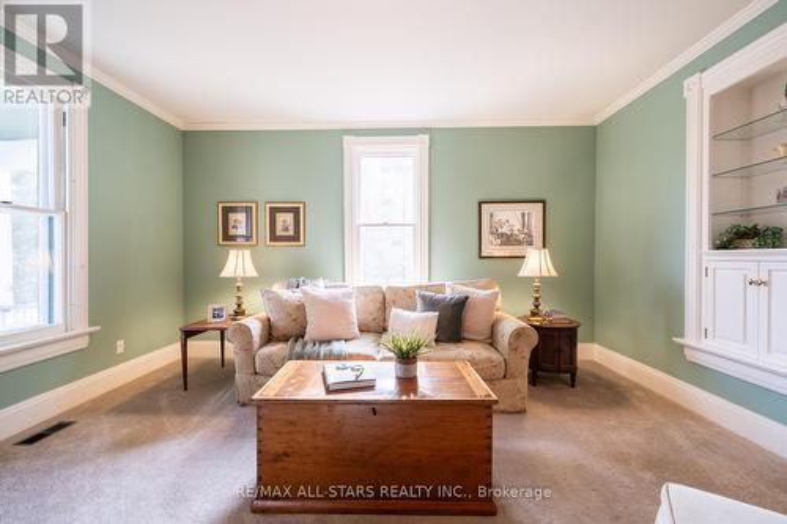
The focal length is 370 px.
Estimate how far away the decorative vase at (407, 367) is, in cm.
199.2
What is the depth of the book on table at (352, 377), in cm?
194.5
